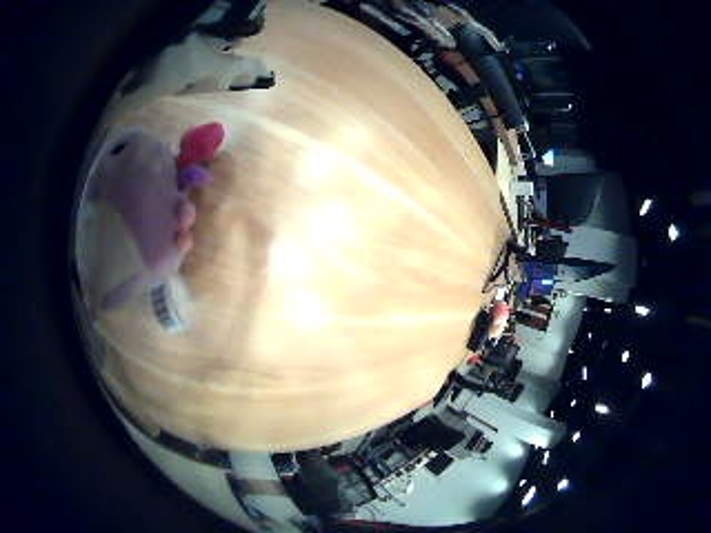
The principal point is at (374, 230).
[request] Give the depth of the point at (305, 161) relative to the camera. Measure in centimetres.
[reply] about 13.6 cm
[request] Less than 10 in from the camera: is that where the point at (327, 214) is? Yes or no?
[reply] yes
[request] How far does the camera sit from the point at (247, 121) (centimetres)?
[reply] about 10.0 cm
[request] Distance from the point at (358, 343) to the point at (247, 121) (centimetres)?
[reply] about 26.8 cm
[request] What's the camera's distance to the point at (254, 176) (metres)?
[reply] about 0.114 m
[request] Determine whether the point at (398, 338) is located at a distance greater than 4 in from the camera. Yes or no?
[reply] yes
